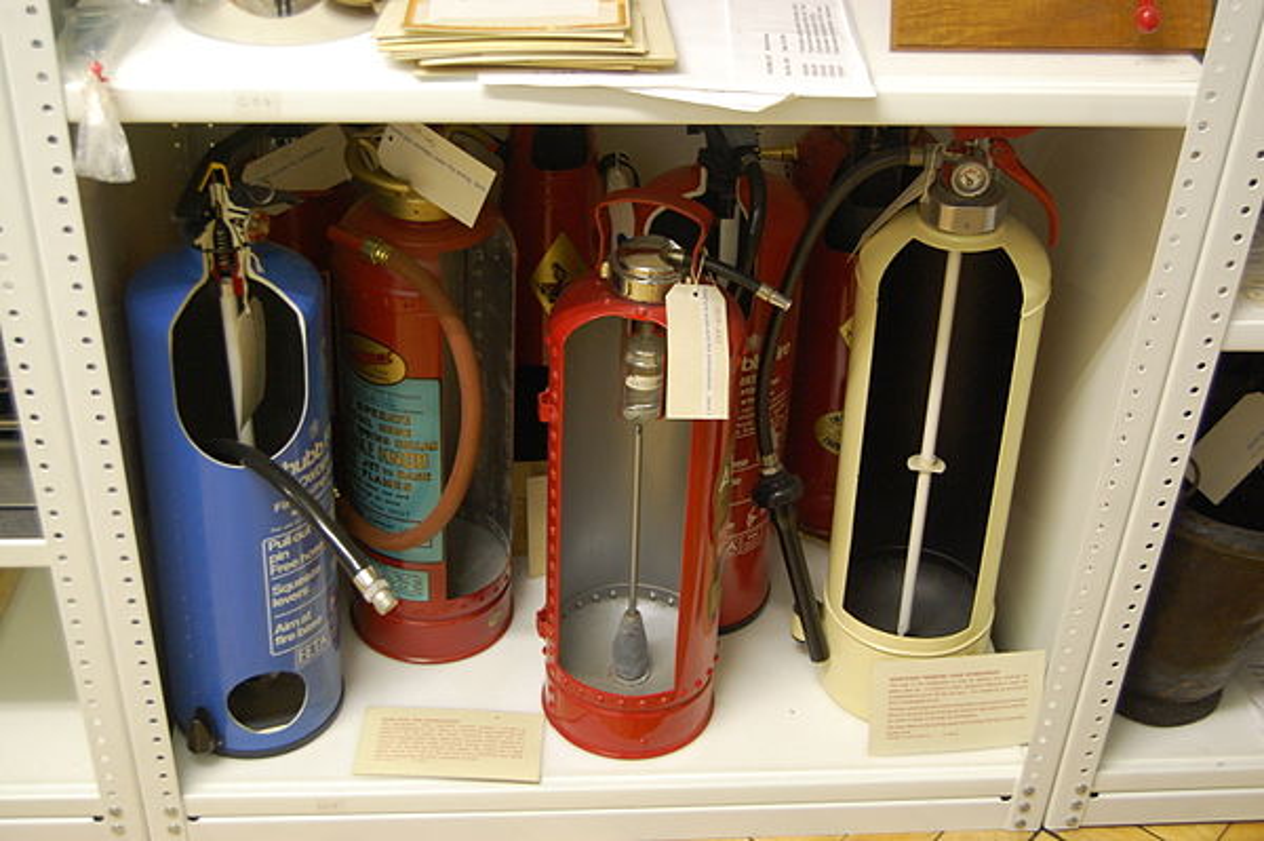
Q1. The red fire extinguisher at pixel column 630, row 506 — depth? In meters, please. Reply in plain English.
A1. 2.09 m.

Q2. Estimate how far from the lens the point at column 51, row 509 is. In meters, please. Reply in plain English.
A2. It's 1.82 m away.

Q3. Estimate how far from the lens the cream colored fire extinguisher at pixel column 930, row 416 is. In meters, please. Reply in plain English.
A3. 1.98 m, roughly.

